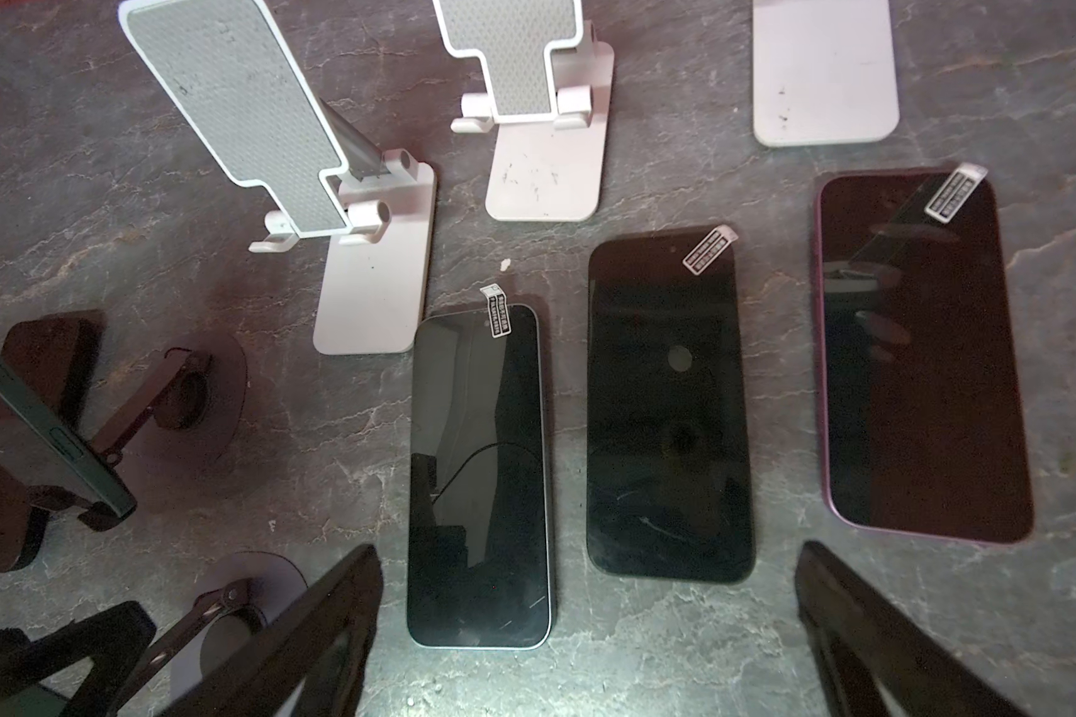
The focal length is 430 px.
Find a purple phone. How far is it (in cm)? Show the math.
Position in the image: (922, 432)
Opposite edges: (906, 173), (931, 534)
Span in pixels = √((931 - 906)² + (534 - 173)²) = 362 px
Actual span ≈ 14.5 cm
Depth = focal length × actual span / span in pixels = 430 × 14.5 / 362 = 17.2 cm
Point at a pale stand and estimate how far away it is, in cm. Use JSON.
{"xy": [825, 94], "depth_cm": 21.6}
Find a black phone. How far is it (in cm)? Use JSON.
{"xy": [477, 595], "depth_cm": 19.3}
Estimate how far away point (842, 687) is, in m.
0.08
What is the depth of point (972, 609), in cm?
16.1
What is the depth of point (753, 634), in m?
0.17
